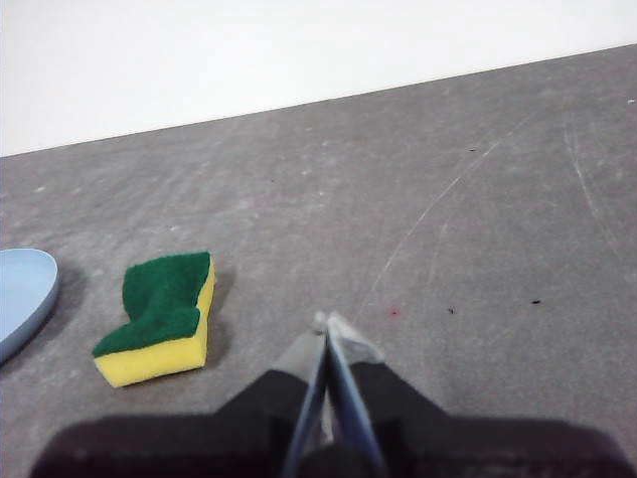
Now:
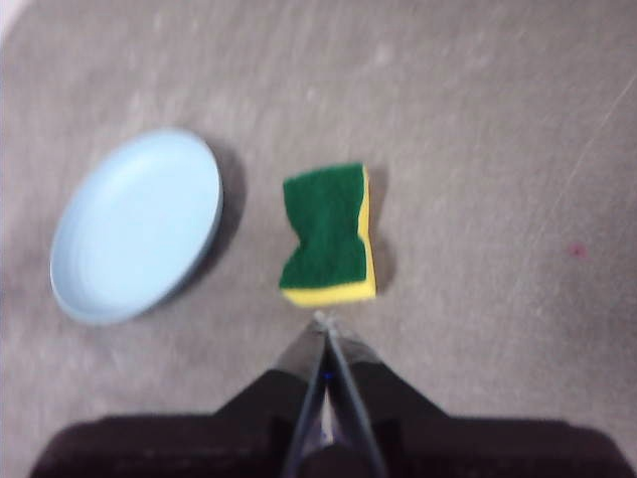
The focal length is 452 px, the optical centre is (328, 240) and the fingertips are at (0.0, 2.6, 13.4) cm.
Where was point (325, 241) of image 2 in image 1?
[158, 306]
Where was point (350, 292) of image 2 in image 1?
[175, 356]
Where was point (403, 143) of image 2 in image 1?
[251, 254]
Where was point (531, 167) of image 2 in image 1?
[357, 262]
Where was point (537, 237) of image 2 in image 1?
[362, 306]
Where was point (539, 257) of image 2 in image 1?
[364, 319]
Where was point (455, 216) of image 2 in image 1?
[292, 299]
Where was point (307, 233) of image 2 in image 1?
[140, 310]
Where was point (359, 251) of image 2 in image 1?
[194, 312]
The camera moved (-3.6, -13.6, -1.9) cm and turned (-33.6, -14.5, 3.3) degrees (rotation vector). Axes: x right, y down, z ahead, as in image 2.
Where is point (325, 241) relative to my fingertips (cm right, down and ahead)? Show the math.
Same point in image 1: (158, 306)
Lens distortion: small
Corrected for the turn = (158, 306) rotated by (33.6, 14.5, -3.3) degrees = (270, 37)
Disparity in y = 37 − 241 = -204 px
Pixels from centre = 37 − 240 = -203 px
Depth = (focal length × move down − pixels from centre × move ahead) ÷ disparity = (452 × (-13.6) − (-203) × (-1.9)) ÷ (-204) = (-6147.2 − 385.7) ÷ (-204) = -6532.9 ÷ (-204) = 32.0 cm
Right of the camera = (x − centre x) × depth ÷ focal length = (325 − 328) × 32.0 ÷ 452 = -0.2 cm
Down from the camera = (y − centre y) × depth ÷ focal length = (241 − 240) × 32.0 ÷ 452 = 0.1 cm
From the fingertips = (right, down, depth) − fingertips = (-0.2, 0.1, 32.0) − (0.0, 2.6, 13.4) = (-0.2, -2.5, 18.6) cm
If I closed now, would that point be between the fingertips? no
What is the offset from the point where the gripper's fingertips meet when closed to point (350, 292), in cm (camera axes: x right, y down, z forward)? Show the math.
Same point in image 1: (175, 356)
Lens distortion: small
Corrected for the turn = (175, 356) rotated by (33.6, 14.5, -3.3) degrees = (295, 87)
Disparity in y = 87 − 292 = -205 px
Pixels from centre = 87 − 240 = -153 px
Depth = (focal length × move down − pixels from centre × move ahead) ÷ disparity = (452 × (-13.6) − (-153) × (-1.9)) ÷ (-205) = (-6147.2 − 290.7) ÷ (-205) = -6437.9 ÷ (-205) = 31.4 cm
Right of the camera = (x − centre x) × depth ÷ focal length = (350 − 328) × 31.4 ÷ 452 = 1.5 cm
Down from the camera = (y − centre y) × depth ÷ focal length = (292 − 240) × 31.4 ÷ 452 = 3.6 cm
From the fingertips = (right, down, depth) − fingertips = (1.5, 3.6, 31.4) − (0.0, 2.6, 13.4) = (1.5, 1.0, 18.0) cm
If I closed now, would that point be between the fingertips? no
